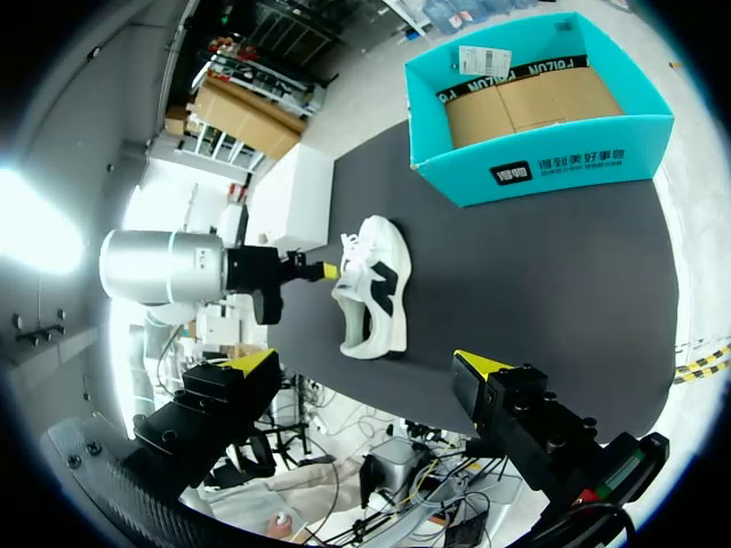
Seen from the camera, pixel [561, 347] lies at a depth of 0.253 m.
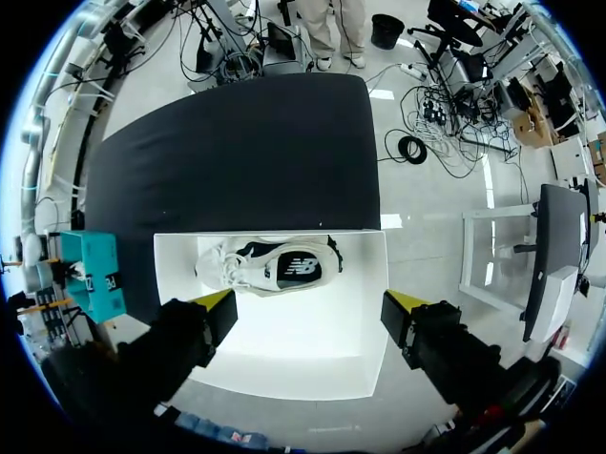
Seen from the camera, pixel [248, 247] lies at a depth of 0.353 m.
